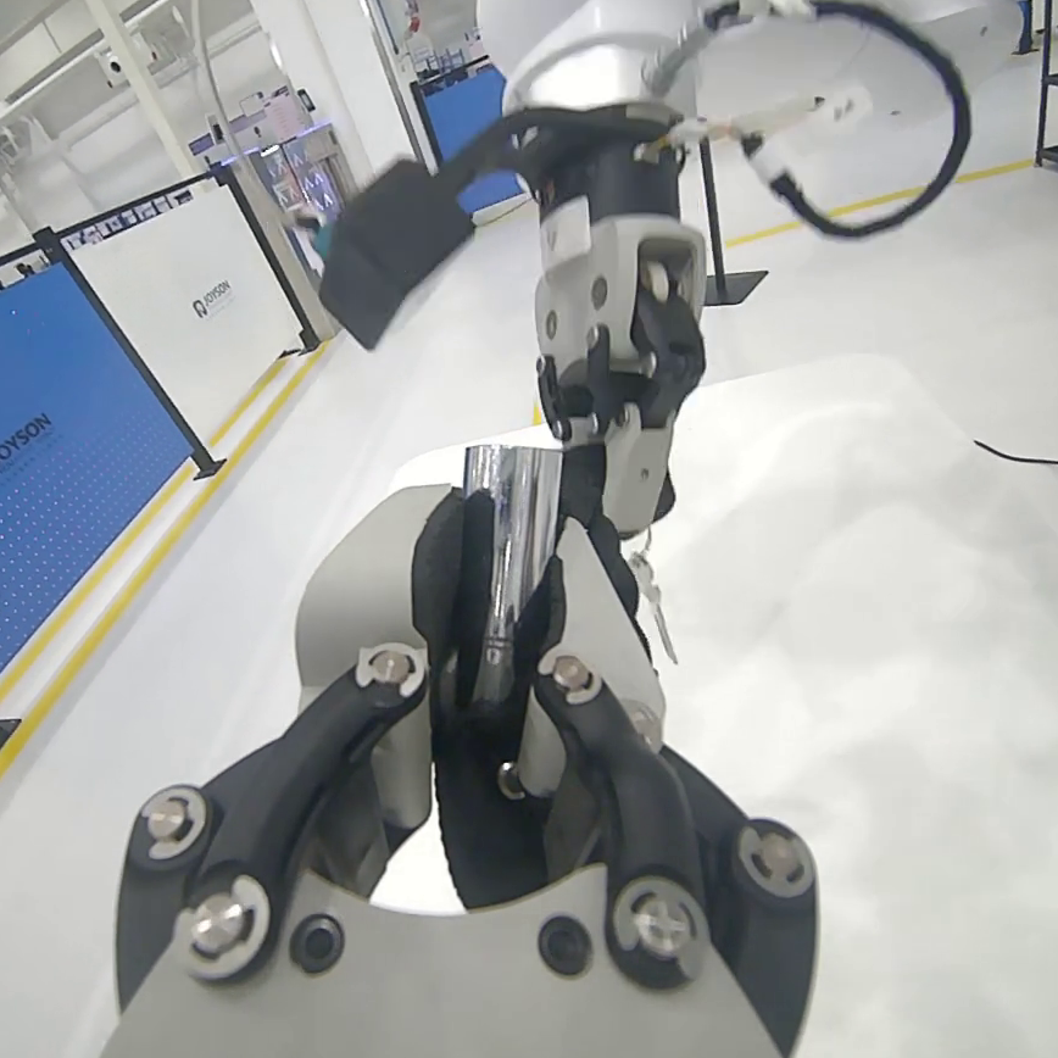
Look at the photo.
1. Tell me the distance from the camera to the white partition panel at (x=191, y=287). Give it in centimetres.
~298.1 cm
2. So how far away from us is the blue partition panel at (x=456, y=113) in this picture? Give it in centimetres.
~452.4 cm
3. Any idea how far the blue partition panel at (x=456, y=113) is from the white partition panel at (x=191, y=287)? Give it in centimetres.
~292.1 cm
